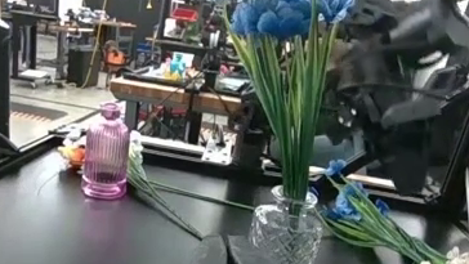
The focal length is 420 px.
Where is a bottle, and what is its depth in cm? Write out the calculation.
Position in the image: (108, 135)
Edge pixels: (102, 199), (109, 104)
Apparent size = sqrt((109 - 102)^2 + (199 - 104)^2) = 95 px
Actual size: about 13.4 cm
Distance = focal length * actual size / apparent size = 420 * 13.4 / 95 = 59.2 cm
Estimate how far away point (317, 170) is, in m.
0.77
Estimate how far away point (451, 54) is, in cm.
48.3
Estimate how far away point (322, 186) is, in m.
0.75
